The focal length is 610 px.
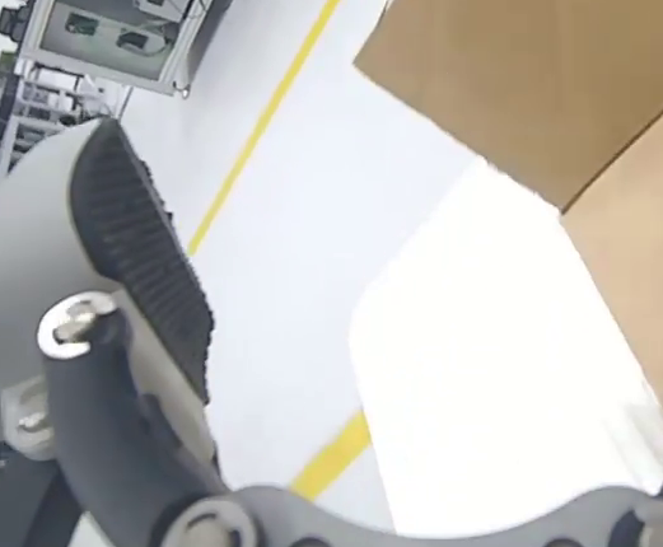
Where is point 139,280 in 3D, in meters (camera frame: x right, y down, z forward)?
(-0.030, 0.001, 0.104)

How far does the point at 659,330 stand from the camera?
22.7 centimetres

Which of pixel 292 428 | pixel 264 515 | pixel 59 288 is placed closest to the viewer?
pixel 264 515

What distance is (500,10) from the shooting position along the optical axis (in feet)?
0.744

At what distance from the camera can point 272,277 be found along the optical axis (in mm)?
2278

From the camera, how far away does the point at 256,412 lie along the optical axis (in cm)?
225.8

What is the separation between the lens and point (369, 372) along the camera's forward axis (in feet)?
2.217

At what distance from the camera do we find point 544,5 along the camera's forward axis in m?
0.221

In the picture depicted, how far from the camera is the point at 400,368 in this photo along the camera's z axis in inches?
24.88

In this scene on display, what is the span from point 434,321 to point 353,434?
1216mm

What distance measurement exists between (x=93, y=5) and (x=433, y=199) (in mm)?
2504

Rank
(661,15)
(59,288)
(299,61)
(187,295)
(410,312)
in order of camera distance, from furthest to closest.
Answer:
(299,61)
(410,312)
(661,15)
(187,295)
(59,288)

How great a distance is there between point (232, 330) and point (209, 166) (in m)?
0.899

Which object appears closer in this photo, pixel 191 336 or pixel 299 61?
pixel 191 336

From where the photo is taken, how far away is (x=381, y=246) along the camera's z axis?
5.669 feet

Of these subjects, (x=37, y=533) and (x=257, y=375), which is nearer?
(x=37, y=533)

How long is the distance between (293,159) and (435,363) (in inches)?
69.48

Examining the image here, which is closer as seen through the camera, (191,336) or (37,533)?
(37,533)

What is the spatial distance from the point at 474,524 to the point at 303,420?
148.2 centimetres

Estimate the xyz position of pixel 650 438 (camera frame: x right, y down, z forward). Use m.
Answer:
(0.208, 0.111, 0.396)

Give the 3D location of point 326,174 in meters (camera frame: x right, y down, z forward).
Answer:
(-0.020, -0.323, 2.041)

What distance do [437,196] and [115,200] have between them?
58.06 inches

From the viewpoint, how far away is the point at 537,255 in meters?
0.490
